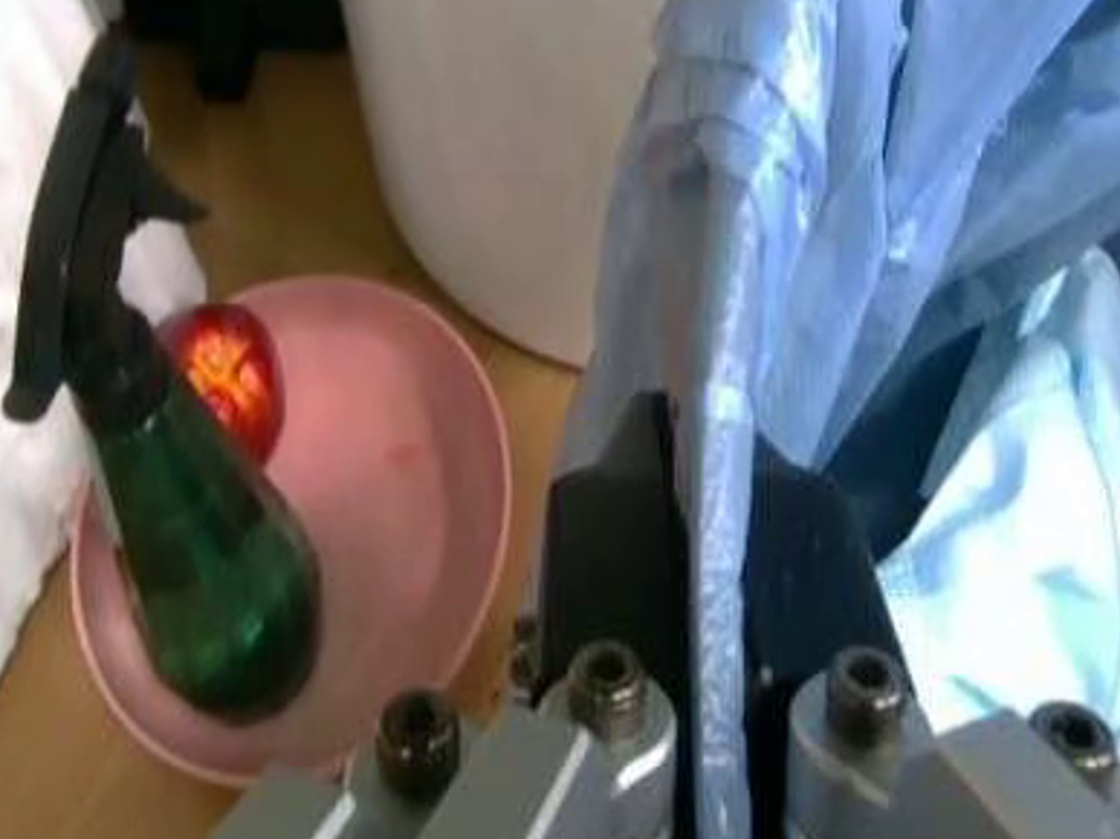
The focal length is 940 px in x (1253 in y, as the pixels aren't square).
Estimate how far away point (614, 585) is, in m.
0.11
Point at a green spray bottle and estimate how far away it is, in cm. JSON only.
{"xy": [215, 556], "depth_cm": 40.2}
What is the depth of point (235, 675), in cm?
43.6
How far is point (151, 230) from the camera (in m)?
0.48
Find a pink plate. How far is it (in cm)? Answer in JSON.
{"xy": [389, 458], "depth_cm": 53.0}
